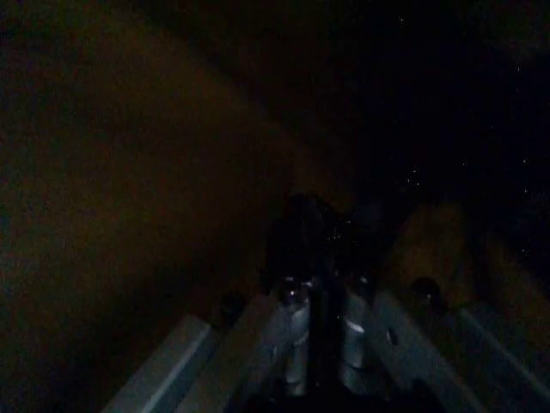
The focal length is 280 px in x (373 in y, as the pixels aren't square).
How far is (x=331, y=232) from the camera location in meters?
0.116
